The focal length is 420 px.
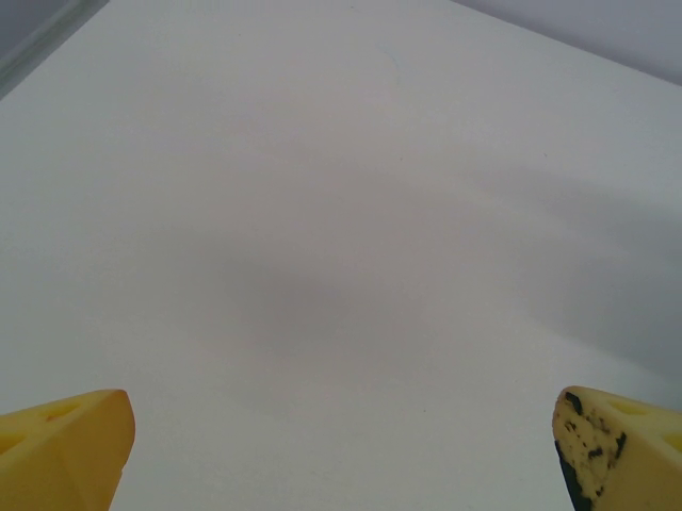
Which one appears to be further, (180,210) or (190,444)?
(180,210)

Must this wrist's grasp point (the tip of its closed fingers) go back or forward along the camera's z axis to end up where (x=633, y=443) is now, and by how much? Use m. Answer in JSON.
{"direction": "back", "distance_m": 0.023}

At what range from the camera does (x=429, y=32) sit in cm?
41.6

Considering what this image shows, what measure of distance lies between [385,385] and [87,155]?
25.2cm

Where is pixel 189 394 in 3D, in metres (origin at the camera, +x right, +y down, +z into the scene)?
(-0.081, 0.076, 0.229)

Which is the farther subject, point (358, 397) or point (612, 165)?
point (612, 165)

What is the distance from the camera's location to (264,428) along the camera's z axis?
22.7cm

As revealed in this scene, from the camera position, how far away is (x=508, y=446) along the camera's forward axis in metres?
0.244

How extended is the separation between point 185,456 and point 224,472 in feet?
0.071

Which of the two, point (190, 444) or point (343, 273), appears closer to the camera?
point (190, 444)

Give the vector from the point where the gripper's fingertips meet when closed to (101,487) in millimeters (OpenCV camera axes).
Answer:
(-51, 13, -8)

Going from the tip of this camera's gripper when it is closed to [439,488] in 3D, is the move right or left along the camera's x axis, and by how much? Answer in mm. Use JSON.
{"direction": "right", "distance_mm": 54}

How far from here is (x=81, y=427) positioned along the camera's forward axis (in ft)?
0.259

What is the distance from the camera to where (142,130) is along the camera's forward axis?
30.5cm

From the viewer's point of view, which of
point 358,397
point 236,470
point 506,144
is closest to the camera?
point 236,470

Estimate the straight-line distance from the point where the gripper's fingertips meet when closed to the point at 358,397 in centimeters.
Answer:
15.8

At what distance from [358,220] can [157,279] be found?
0.454 ft

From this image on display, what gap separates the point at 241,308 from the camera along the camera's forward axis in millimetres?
256

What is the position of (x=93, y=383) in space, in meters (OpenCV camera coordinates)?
(-0.132, 0.069, 0.223)

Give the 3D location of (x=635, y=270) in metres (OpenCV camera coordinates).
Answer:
(0.231, 0.012, 0.320)

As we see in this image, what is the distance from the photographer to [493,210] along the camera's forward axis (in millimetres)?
324

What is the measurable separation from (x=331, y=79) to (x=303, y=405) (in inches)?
10.59

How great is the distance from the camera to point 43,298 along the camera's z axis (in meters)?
0.239

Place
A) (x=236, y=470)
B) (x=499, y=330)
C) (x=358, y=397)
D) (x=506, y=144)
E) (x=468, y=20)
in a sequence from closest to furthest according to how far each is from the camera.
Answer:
(x=236, y=470), (x=358, y=397), (x=499, y=330), (x=506, y=144), (x=468, y=20)

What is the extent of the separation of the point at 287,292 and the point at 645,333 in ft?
0.838

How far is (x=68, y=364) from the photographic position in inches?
8.89

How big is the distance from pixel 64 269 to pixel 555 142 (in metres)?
0.396
